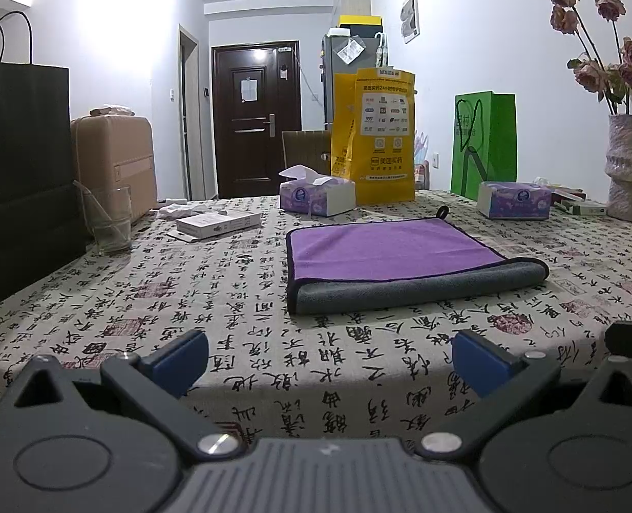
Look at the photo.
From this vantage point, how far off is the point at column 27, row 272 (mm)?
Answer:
Approximately 435 millimeters.
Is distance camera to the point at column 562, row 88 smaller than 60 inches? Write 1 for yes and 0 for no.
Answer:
1
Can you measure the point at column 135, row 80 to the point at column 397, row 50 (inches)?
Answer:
Approximately 84.1 inches.
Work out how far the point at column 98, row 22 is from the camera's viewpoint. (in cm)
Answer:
Approximately 240.0 centimeters.
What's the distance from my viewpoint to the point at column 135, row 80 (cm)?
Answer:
Approximately 259.4 centimeters.
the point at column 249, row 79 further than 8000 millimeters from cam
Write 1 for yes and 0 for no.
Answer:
0
